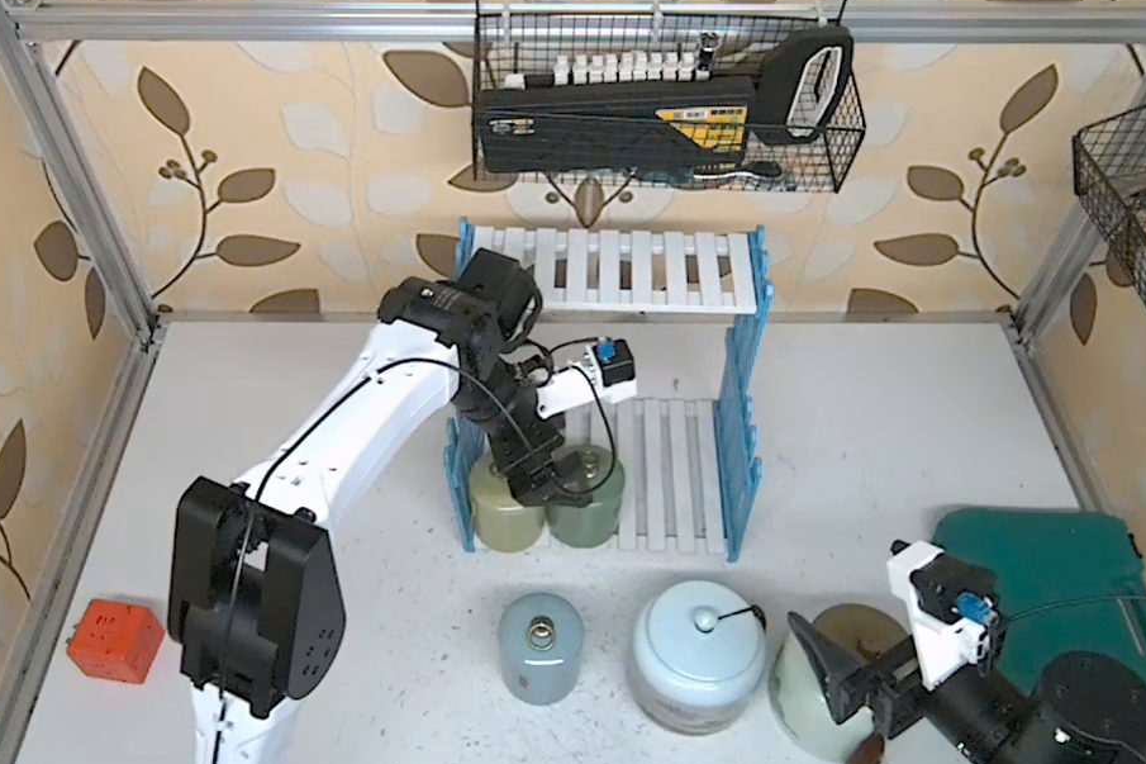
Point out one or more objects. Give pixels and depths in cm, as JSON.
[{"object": "white painted porcelain jar", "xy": [697, 648], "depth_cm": 82.2}]
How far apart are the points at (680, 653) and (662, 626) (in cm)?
2.8
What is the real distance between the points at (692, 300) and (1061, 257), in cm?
60.1
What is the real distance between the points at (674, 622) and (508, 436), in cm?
22.7
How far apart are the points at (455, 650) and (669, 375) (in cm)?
45.0
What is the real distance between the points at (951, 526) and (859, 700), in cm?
43.0
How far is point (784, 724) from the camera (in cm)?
87.5
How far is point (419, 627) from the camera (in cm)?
96.1
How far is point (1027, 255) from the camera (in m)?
1.183
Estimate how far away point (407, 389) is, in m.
0.623
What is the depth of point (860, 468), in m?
1.079
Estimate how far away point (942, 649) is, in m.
0.596
